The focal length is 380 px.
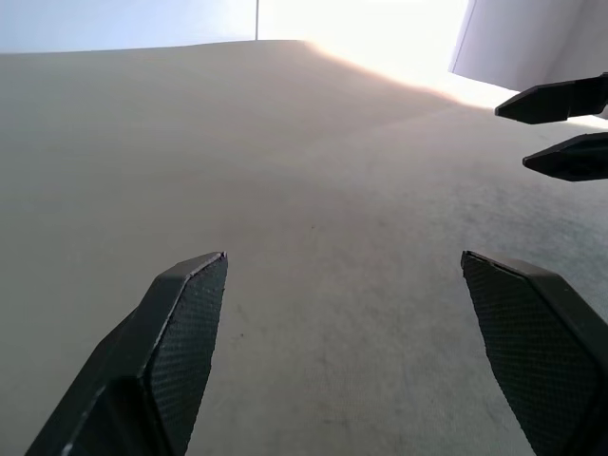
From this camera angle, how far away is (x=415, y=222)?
0.795 ft

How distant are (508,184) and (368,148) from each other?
0.401 ft

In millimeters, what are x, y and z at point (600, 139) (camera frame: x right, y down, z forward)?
(174, -53, 215)

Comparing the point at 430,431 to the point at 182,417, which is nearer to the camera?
the point at 182,417

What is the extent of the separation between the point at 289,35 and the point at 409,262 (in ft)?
2.280

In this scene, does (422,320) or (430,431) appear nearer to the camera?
(430,431)

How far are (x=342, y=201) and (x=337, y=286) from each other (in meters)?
0.082

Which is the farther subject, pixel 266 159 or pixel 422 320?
pixel 266 159

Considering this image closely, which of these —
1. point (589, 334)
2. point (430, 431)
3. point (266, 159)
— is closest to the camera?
point (589, 334)

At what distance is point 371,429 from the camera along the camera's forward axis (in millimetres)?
131

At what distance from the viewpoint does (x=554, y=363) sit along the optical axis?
0.066m

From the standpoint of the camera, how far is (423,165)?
1.051ft

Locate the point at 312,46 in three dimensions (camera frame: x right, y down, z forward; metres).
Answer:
(0.016, -0.363, 0.734)

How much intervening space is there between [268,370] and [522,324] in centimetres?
9.7

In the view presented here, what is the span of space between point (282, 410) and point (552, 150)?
214 millimetres

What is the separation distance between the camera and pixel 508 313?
8.0cm

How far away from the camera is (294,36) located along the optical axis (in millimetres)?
767

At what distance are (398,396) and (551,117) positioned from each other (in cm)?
20.8

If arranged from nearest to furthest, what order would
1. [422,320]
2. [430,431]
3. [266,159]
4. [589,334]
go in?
[589,334], [430,431], [422,320], [266,159]

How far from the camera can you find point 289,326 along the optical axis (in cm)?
16.3

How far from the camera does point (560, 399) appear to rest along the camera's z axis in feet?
0.210

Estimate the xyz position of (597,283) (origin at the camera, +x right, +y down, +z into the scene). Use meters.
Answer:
(0.169, 0.031, 0.212)

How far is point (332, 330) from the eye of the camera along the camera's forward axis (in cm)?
16.4
